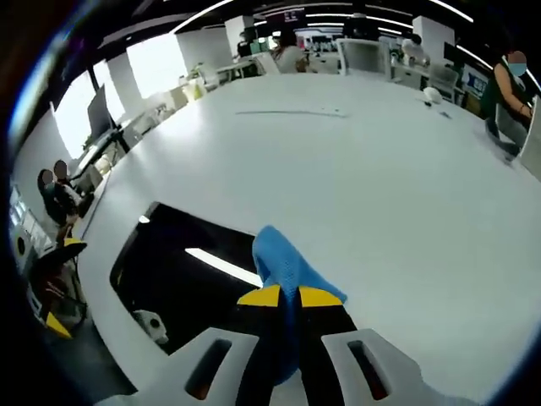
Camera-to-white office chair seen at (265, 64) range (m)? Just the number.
1.500
